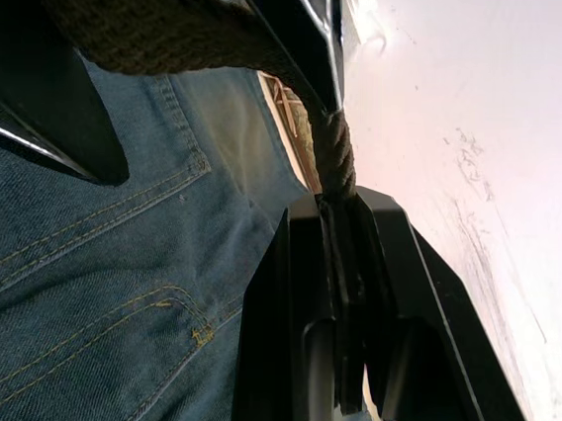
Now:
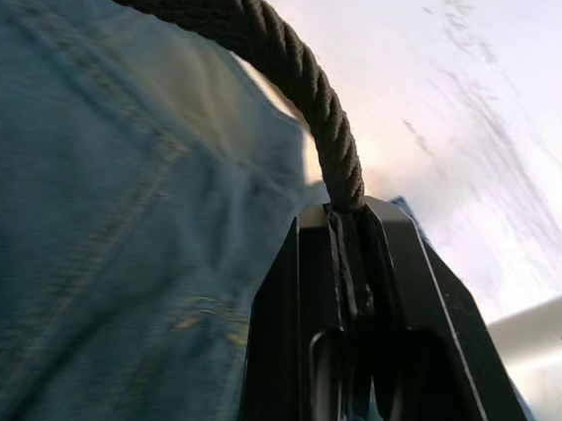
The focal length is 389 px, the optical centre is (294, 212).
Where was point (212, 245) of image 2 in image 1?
[204, 256]
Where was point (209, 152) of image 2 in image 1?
[227, 184]
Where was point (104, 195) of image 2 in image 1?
[138, 176]
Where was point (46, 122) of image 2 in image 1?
[118, 106]
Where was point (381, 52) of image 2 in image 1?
[399, 161]
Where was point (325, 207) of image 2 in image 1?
on the gripper
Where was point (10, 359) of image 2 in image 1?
[26, 259]
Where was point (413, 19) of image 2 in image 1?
[433, 143]
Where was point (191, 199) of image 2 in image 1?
[201, 212]
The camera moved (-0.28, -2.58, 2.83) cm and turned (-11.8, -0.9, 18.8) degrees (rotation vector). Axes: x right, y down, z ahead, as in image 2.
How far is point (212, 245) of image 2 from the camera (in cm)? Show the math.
Match in image 1: (204, 256)
Lens distortion: small
With the camera's turn undone = (204, 256) rotated by (11.8, 0.9, -18.8) degrees = (217, 202)
Parallax in y = 202 - 245 = -43 px
Pixels from centre = 202 - 212 = -10 px
Depth = (focal length * move down - pixels from centre * move ahead) / parallax = (389 * (-2.58) - (-10) * 2.83) / (-43) = (-1003.62 - (-28.3)) / (-43) = -975.32 / (-43) = 22.7 cm
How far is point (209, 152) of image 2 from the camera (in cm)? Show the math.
Match in image 1: (227, 184)
Lens distortion: small
With the camera's turn undone = (227, 184) rotated by (11.8, 0.9, -18.8) degrees = (212, 126)
Parallax in y = 126 - 152 = -26 px
Pixels from centre = 126 - 212 = -86 px
Depth = (focal length * move down - pixels from centre * move ahead) / parallax = (389 * (-2.58) - (-86) * 2.83) / (-26) = (-1003.62 - (-243.38)) / (-26) = -760.24 / (-26) = 29.2 cm
